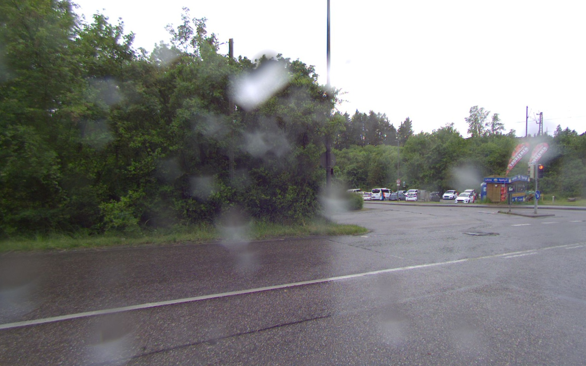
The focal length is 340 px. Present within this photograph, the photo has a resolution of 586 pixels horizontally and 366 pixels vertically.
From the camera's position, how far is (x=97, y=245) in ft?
25.1

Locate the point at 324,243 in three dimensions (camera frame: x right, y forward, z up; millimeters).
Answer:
(1020, 10861, -1877)

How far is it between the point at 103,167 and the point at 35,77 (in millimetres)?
2694

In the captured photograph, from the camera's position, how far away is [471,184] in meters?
57.9

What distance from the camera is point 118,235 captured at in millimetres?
8732

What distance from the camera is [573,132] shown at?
191 ft

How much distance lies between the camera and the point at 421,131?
77.2 meters

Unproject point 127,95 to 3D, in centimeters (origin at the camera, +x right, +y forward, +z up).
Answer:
(-437, 907, 222)

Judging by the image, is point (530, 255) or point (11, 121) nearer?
point (530, 255)

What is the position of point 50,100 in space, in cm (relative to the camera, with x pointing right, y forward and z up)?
(-664, 949, 216)

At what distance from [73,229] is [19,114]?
124 inches

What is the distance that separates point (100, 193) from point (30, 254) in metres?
3.10

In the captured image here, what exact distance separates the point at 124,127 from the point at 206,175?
9.30ft

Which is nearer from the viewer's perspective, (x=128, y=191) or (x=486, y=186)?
(x=128, y=191)

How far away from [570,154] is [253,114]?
6174 cm

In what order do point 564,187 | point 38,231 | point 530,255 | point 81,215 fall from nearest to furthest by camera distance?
point 530,255 → point 38,231 → point 81,215 → point 564,187

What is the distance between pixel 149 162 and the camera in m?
9.30

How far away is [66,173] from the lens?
8.74 m

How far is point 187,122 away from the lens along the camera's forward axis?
30.7 feet

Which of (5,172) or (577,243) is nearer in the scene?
(5,172)

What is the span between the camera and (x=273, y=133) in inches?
451

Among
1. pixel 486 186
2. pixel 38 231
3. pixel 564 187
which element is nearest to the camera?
pixel 38 231

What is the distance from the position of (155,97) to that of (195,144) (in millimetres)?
2575
